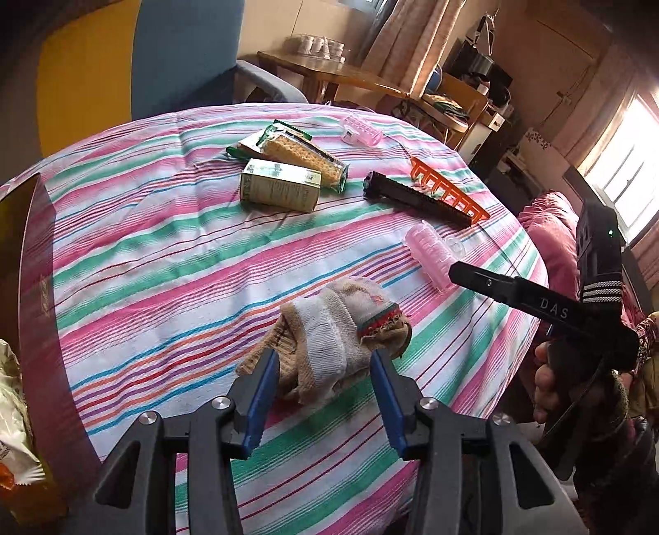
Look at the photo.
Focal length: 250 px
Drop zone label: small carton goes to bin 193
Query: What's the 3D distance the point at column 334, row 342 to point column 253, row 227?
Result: roughly 13.5 cm
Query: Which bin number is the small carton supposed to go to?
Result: Bin 193
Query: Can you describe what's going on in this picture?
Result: A gripper with two dark jaws is positioned over a table covered with a striped cloth, near a bundled piece of knitted fabric. Other small items, including a box, packets, pink translucent objects and an orange plastic item, lie farther back on the table. A person's hand holds a black device on the right, and furniture and a bright window are visible in the room behind.
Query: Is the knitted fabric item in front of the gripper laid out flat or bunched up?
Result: Bunched up
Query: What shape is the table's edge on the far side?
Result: The far edge of the table is curved.
